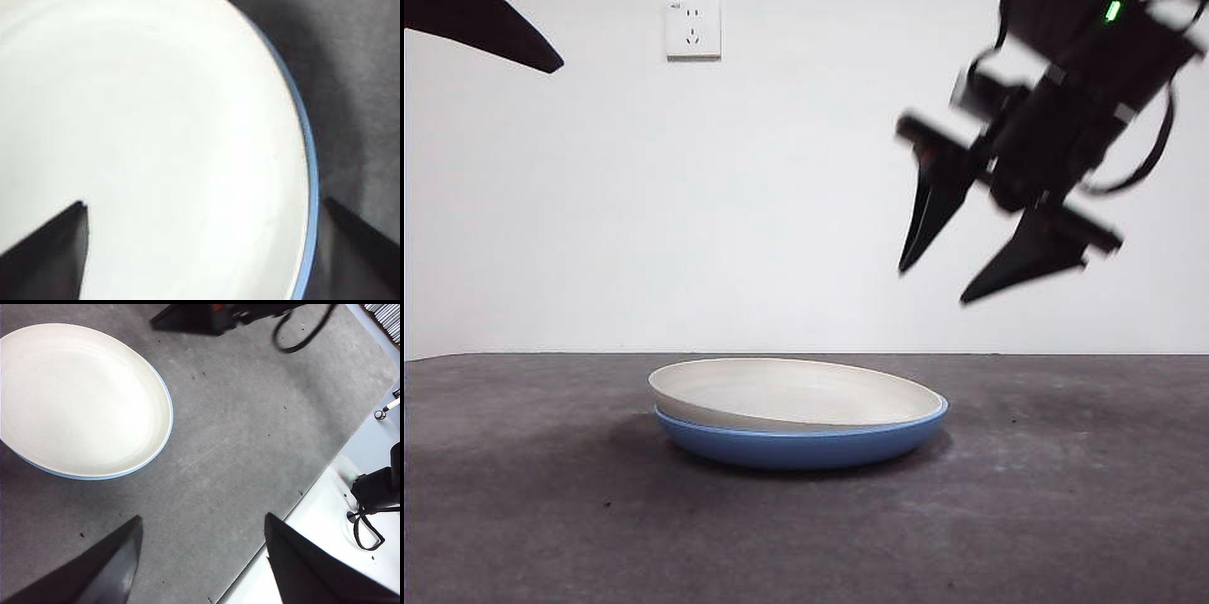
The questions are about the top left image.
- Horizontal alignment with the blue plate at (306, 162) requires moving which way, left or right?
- Right, I think.
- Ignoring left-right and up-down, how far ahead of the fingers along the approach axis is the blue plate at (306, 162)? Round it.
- About 7 cm.
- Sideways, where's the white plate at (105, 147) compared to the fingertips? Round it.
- It's 4 cm left.
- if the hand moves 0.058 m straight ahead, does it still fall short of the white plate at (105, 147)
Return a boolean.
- true
